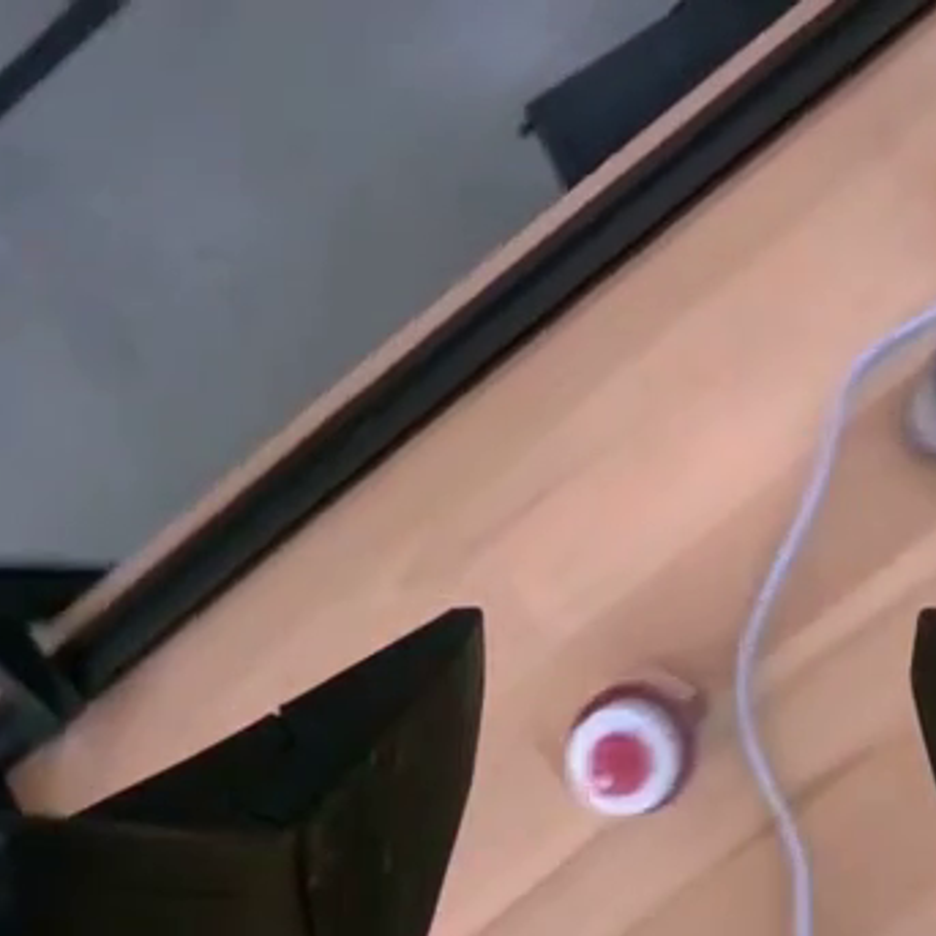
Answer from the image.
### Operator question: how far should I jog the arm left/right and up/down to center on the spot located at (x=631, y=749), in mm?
left: 1, down: 87

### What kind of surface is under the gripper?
A light wooden tabletop

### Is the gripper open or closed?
Open

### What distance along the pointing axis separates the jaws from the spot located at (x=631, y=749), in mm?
102

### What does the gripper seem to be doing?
Reaching for the round red-and-white object

